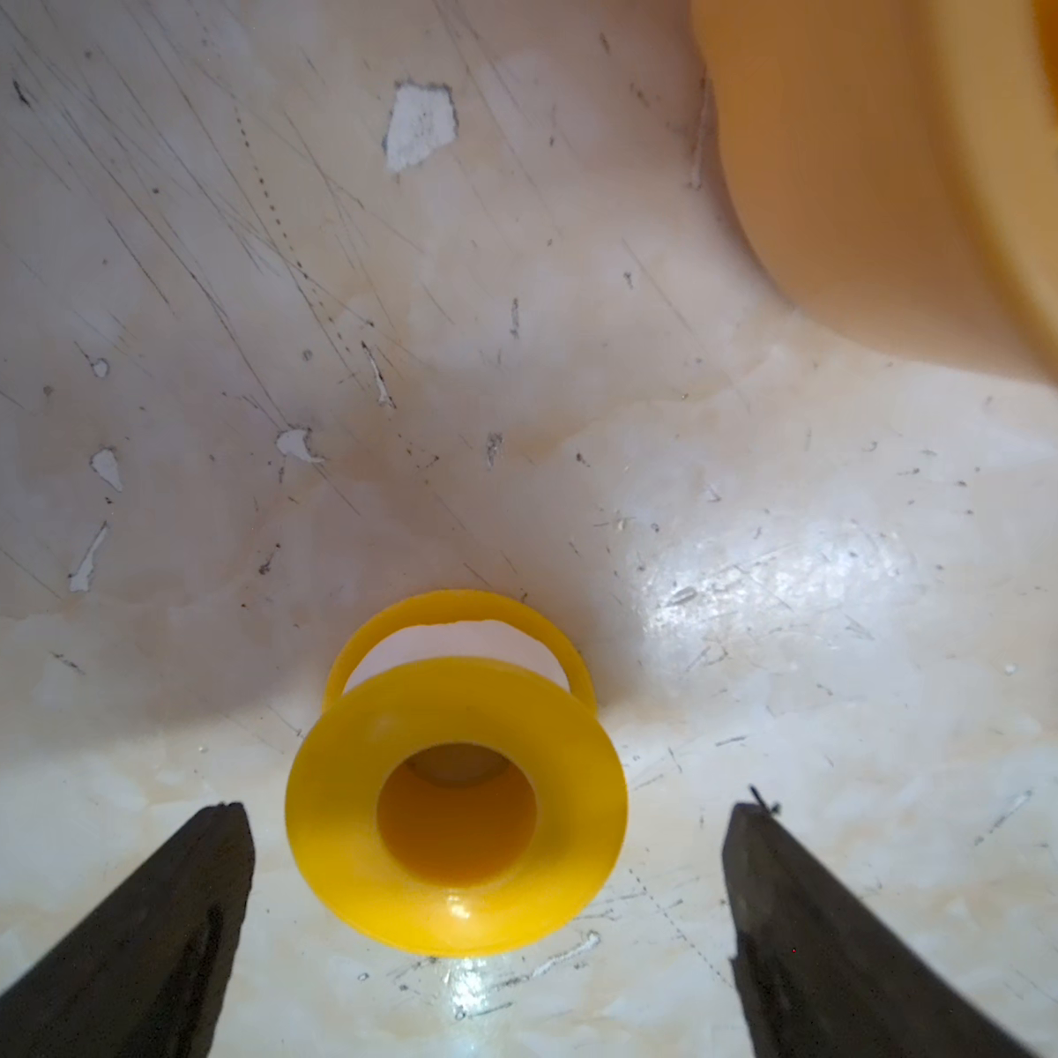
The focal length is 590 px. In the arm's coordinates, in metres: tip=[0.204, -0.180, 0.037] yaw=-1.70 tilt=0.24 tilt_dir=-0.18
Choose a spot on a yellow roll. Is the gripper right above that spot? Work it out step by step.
Yellow roll: pixel (455, 725)
Where the gripper would land: (470, 734)
Error right in the image ≈ -0.002 m
Error up in the image ≈ 0.019 m
Image right, in the arm's axes = (cos(yaw), sin(yaw)) = (cos(-1.70), sin(-1.70)) = (-0.129, -0.992)
Image up, in the arm's axes = (-sin(yaw), cos(yaw)) = (0.992, -0.129)
Move = error right * image right + error up * image up = -0.002 * (-0.129, -0.992) + 0.019 * (0.992, -0.129) = (0.019, 0.000) m
Goal = tip + move = (0.204, -0.180) + (0.019, 0.000) = (0.223, -0.180) m
Distance to move = sqrt(0.019^2 + 0.000^2) = 0.019 m
Lined up (within 0.02 m)? 0.019 < 0.02, so yes
